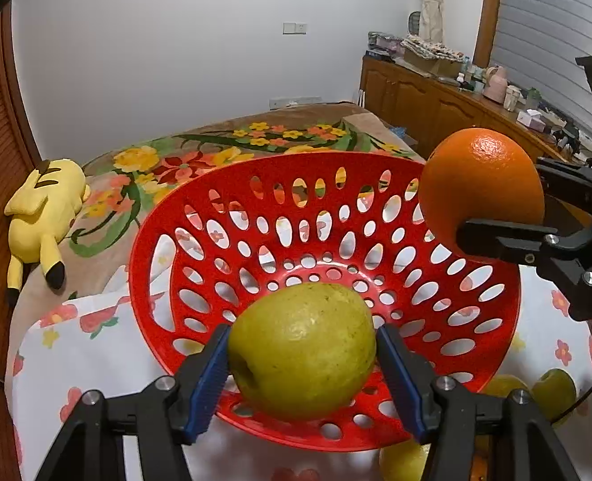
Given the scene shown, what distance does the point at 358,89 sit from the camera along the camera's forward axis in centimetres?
199.5

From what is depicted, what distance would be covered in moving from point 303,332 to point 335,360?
14mm

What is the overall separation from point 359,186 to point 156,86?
1805 millimetres

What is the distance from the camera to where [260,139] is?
3.454 feet

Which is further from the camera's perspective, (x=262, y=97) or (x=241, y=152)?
(x=262, y=97)

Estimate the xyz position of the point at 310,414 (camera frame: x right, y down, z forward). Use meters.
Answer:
(0.005, 0.060, 0.082)

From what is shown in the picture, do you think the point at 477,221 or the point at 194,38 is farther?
the point at 194,38

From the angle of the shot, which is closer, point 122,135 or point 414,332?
point 414,332

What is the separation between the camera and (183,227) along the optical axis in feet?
0.595

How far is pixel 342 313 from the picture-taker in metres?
0.094

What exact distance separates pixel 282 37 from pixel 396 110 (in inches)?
37.26

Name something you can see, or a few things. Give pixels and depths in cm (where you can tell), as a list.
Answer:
- window blind [556, 27]
- cluttered wooden sideboard [435, 94]: 131.6 cm
- white wall [177, 50]: 130.6 cm

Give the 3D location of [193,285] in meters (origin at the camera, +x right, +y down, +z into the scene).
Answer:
(-0.069, 0.029, 0.173)

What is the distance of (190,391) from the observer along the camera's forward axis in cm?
7.0

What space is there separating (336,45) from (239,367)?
2205mm

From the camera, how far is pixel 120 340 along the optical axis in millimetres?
196

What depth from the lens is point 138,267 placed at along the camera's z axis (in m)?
0.131

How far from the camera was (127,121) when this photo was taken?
148.2 cm
